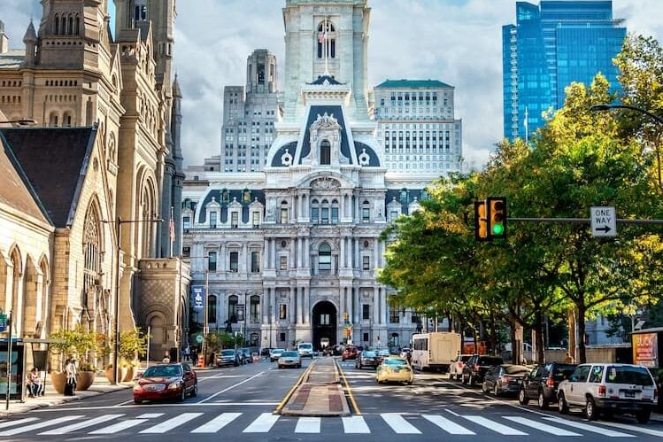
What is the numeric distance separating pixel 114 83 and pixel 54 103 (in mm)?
8642

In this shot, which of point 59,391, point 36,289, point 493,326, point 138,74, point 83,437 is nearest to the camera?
point 83,437

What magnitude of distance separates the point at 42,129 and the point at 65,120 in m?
5.85

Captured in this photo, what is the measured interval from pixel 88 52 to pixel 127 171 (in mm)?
12588

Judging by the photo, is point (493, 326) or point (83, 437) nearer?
point (83, 437)

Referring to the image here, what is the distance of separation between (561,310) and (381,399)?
1976 cm

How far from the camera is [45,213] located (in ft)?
178

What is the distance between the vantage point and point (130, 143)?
75.9m

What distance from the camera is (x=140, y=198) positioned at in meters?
79.2

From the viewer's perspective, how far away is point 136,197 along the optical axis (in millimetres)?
77618

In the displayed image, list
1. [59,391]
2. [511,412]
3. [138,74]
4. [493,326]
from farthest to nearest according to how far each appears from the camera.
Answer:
[138,74] > [493,326] > [59,391] > [511,412]

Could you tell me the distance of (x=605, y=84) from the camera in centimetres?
4676

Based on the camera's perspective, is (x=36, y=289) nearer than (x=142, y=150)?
Yes

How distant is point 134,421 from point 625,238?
20.5 meters

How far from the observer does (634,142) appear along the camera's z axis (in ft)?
140

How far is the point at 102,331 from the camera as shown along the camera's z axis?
6486cm

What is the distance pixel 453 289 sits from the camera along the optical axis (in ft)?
177

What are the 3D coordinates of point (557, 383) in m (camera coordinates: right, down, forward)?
(8.01, 5.78, 32.25)

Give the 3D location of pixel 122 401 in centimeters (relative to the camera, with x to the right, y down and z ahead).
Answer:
(-837, 724, 3640)

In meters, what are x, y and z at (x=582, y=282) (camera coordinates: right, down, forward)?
(10.47, 2.54, 37.85)

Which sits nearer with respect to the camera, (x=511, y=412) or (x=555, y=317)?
(x=511, y=412)

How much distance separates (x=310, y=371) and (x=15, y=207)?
70.7 ft

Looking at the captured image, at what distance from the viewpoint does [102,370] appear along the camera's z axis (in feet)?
197
